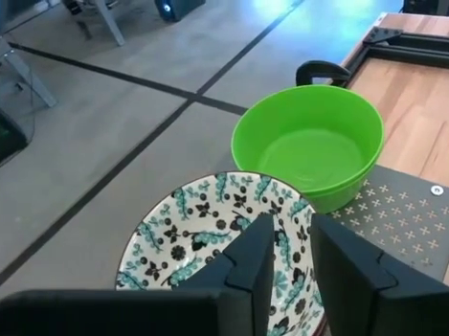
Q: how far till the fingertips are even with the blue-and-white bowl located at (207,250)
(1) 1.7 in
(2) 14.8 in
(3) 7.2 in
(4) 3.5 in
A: (4)
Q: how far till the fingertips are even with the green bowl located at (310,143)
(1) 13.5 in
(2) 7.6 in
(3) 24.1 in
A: (2)
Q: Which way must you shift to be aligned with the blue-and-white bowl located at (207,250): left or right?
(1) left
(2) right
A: (1)
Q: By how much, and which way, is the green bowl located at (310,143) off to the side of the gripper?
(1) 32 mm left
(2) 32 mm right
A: (2)
